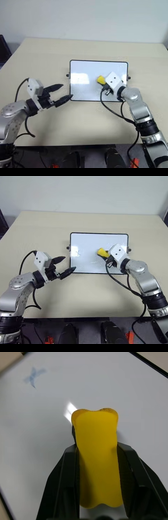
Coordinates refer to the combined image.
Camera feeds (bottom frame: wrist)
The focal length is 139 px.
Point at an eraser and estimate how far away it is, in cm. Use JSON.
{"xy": [97, 457], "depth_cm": 9.3}
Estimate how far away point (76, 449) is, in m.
0.093
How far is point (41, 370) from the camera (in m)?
0.188
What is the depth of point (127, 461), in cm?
7.4
